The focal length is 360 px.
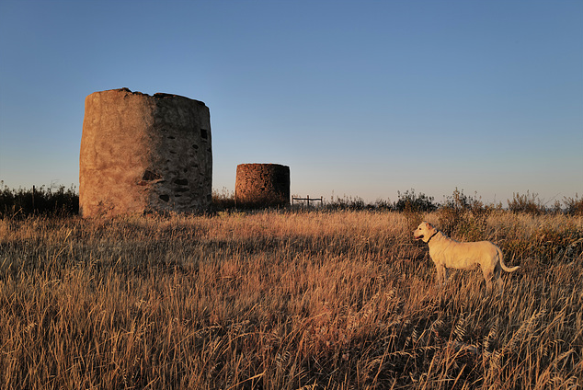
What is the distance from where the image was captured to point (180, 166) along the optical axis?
28.1 feet

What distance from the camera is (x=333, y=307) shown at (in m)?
3.05

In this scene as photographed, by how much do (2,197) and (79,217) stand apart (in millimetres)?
3470

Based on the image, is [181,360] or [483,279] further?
[483,279]

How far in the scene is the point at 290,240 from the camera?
600cm

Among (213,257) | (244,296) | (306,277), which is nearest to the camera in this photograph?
(244,296)

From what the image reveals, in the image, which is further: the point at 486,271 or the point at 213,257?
the point at 213,257

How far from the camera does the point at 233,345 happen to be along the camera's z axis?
96.3 inches

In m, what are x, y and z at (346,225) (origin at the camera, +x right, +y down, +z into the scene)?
(1.09, 0.62, 7.10)

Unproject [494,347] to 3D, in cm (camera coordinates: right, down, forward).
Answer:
(149, 112, 261)

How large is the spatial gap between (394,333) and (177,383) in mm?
1455

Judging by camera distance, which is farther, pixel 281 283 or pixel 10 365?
pixel 281 283

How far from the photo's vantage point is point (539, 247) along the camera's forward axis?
17.3 ft

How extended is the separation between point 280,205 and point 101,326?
1181 centimetres

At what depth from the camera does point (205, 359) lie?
2130 millimetres

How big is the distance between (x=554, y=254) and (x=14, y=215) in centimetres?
1042

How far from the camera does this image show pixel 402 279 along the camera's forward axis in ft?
13.1

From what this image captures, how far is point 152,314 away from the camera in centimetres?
272

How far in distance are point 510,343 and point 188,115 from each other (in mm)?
8108

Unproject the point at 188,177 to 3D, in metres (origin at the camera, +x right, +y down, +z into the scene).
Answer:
(-2.55, -0.42, 8.82)

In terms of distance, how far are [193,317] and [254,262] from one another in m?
1.77

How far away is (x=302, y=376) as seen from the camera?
81.3 inches

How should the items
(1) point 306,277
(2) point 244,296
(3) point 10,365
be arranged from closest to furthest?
1. (3) point 10,365
2. (2) point 244,296
3. (1) point 306,277
